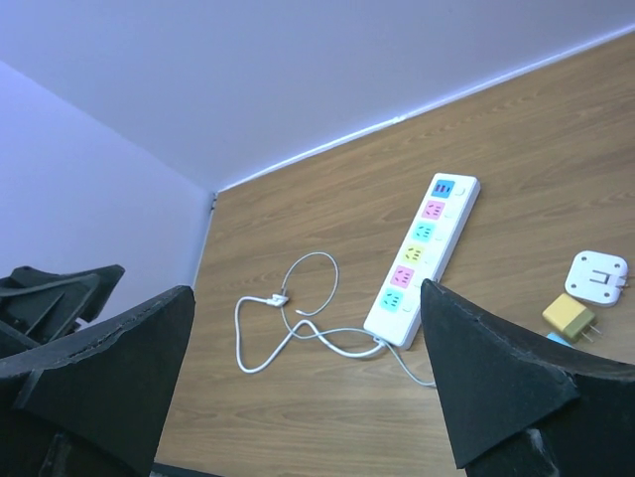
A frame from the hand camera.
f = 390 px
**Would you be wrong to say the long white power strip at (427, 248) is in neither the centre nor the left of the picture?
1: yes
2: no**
2: no

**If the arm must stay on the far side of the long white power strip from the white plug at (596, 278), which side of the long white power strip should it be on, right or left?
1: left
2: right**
1: left

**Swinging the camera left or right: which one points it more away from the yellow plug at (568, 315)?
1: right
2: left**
2: left

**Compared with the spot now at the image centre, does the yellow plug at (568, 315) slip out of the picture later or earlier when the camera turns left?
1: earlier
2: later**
1: earlier

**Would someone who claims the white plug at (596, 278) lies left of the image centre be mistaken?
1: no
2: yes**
2: yes

